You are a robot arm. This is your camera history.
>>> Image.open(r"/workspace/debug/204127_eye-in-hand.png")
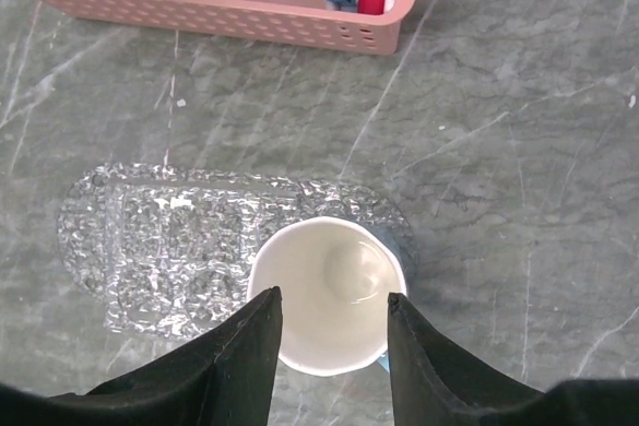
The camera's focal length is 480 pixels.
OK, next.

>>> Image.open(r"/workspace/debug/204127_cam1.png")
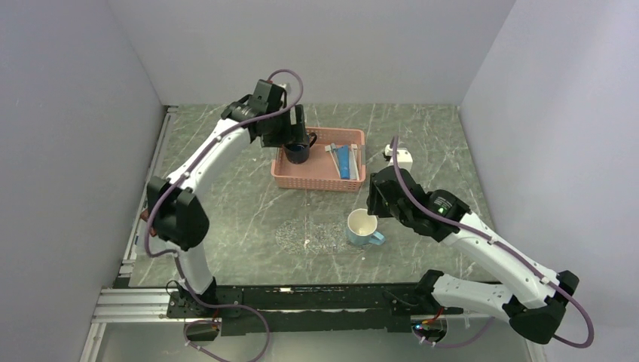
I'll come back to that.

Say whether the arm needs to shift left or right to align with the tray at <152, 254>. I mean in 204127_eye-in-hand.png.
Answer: Left.
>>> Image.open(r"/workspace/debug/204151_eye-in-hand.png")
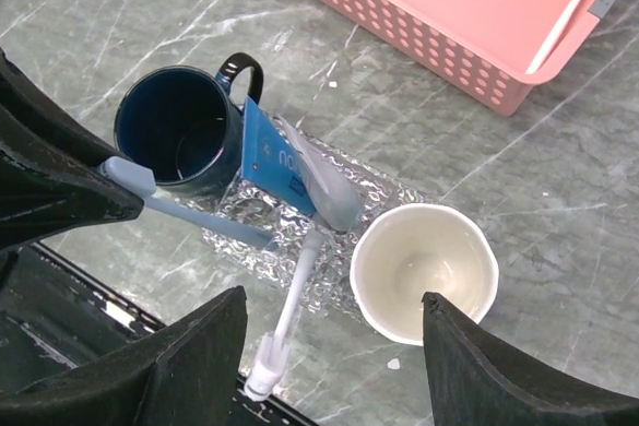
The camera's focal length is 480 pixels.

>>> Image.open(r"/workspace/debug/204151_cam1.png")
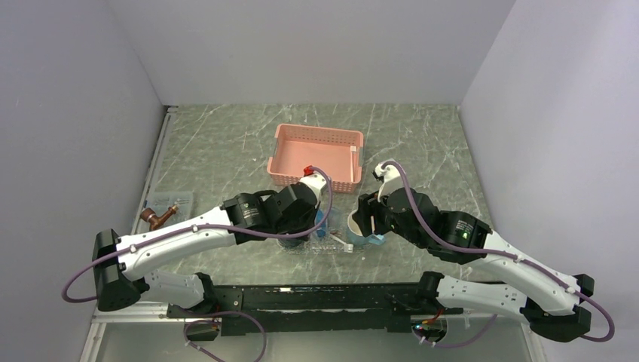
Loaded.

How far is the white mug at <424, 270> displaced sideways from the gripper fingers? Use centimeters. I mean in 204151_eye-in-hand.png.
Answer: Right: 5.8 cm.
